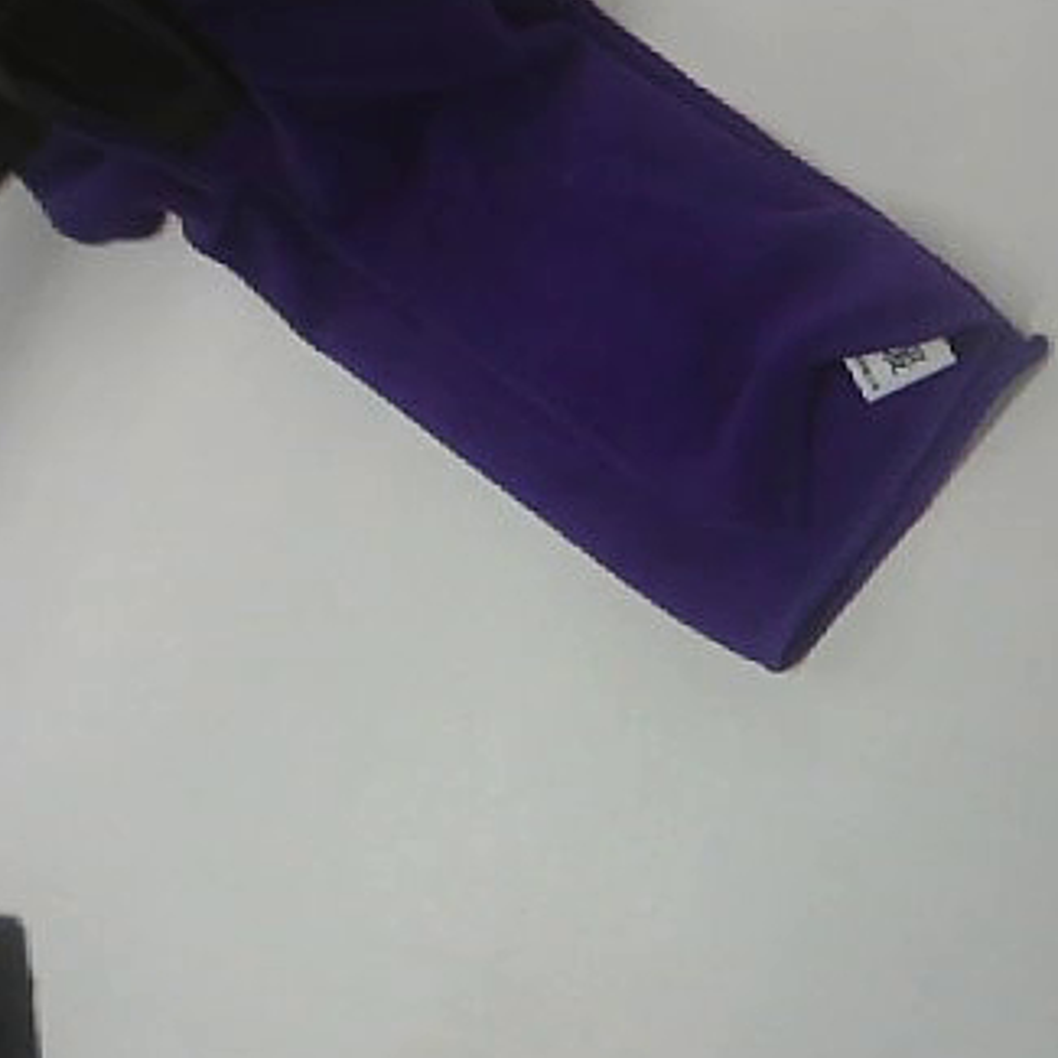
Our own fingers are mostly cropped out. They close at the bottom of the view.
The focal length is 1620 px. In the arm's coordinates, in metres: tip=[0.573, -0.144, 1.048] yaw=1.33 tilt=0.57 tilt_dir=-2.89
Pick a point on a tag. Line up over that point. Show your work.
Tag: pixel (883, 372)
Spot straight below the gripper: (918, 874)
Error right in the picture ≈ -0.003 m
Error up in the picture ≈ 0.123 m
Picture right, in the arm's axes = (cos(yaw), sin(yaw)) = (cos(1.33), sin(1.33)) = (0.238, 0.971)
Picture up, in the arm's axes = (-sin(yaw), cos(yaw)) = (-0.971, 0.238)
Move = error right * picture right + error up * picture up = -0.003 * (0.238, 0.971) + 0.123 * (-0.971, 0.238) = (-0.120, 0.026) m
New position = tip + move = (0.573, -0.144) + (-0.120, 0.026) = (0.453, -0.118) m
Distance to move = sqrt((-0.120)^2 + 0.026^2) = 0.123 m
Lined up to begin with (within 0.02 m)? 0.123 >= 0.02, so no
